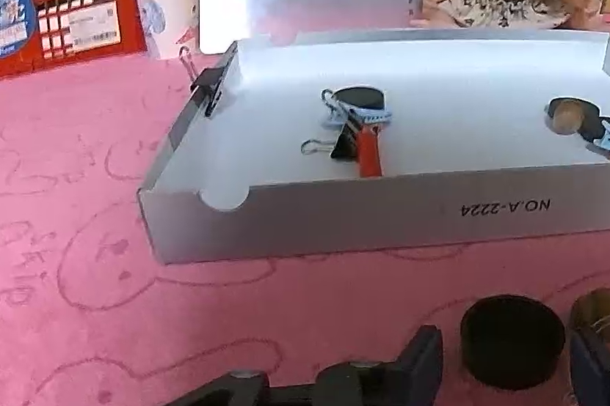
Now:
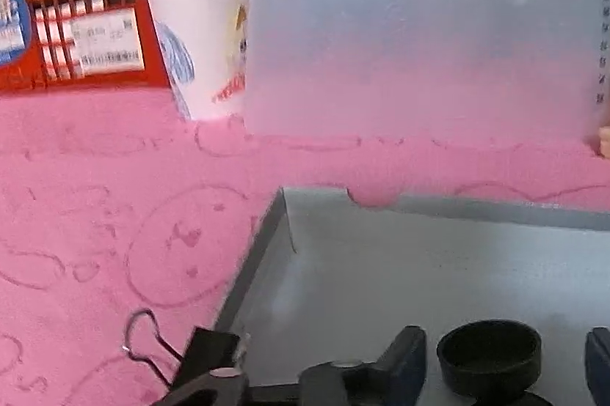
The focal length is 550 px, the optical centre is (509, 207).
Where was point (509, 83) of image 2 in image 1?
[354, 9]
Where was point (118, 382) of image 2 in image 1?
[147, 131]
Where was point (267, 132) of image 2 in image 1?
[213, 52]
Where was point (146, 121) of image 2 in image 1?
[130, 63]
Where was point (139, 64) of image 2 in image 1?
[116, 39]
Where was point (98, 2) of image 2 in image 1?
out of view
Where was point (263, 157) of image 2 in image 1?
[213, 62]
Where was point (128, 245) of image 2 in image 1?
[140, 97]
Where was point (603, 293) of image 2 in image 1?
[407, 71]
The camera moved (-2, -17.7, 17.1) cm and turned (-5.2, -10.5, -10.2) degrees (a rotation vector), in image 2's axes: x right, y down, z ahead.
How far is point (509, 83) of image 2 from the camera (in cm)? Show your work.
In image 1: (354, 9)
Lens distortion: too large to triangulate
Estimated depth ≈ 31.3 cm
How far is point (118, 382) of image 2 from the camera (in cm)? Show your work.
In image 1: (147, 131)
Lens distortion: too large to triangulate
Estimated depth ≈ 15.5 cm
